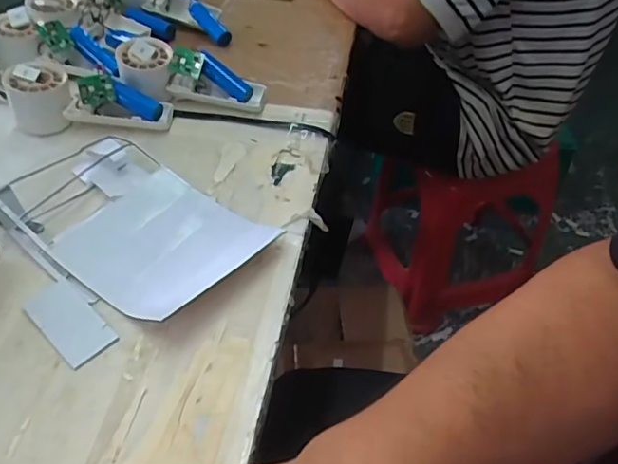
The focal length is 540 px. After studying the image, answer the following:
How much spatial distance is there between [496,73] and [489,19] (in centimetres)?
9.6

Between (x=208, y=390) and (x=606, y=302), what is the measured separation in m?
0.249

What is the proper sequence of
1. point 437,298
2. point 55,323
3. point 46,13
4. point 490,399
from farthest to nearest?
point 437,298 > point 46,13 > point 55,323 > point 490,399

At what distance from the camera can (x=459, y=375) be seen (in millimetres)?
275

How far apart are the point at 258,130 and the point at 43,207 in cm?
21.6

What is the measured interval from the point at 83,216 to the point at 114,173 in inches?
2.34

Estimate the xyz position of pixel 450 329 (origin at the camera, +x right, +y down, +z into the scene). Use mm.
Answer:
(331, 228, 1254)

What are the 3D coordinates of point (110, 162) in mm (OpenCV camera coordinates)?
(-185, -65, 511)

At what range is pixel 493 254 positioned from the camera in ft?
4.610

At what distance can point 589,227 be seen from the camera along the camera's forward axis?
4.761 feet

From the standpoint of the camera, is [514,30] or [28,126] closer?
[28,126]

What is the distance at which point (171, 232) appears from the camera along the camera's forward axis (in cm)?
46.3

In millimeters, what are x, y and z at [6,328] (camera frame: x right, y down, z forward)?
(-219, 70, 399)

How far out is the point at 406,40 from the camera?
0.721 meters

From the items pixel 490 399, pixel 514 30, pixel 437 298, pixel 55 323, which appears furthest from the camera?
pixel 437 298

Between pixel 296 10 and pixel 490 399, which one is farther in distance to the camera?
pixel 296 10

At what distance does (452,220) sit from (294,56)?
0.491 m

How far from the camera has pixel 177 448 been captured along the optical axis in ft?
1.104

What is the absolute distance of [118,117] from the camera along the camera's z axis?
0.565 m

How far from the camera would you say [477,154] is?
875mm

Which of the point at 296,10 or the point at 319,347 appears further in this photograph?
the point at 319,347

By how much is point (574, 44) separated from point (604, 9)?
54 millimetres

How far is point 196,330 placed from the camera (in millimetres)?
398
